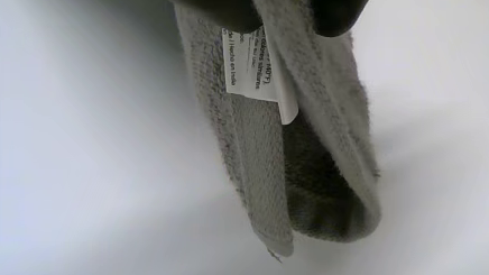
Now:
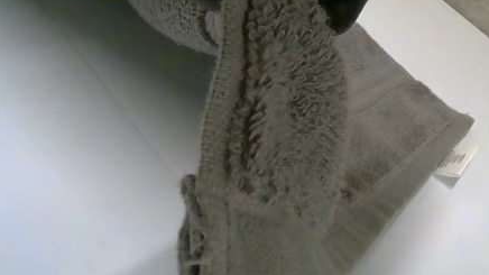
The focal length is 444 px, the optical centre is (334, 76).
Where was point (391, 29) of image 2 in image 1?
out of view
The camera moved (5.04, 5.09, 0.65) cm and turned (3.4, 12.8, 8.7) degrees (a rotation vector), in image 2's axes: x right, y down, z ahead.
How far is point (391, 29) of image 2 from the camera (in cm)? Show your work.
Match in image 1: out of view, so can't triangulate
Depth ≈ 53.4 cm
